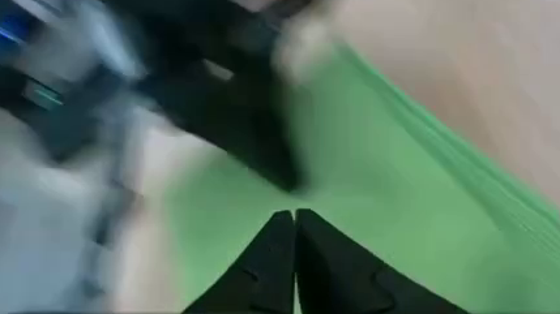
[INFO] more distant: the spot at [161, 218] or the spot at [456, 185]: The spot at [161, 218].
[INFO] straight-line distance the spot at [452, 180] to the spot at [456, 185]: 3 millimetres.
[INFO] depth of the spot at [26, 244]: 2746 millimetres.
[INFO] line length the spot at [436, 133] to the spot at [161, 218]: 207 millimetres.
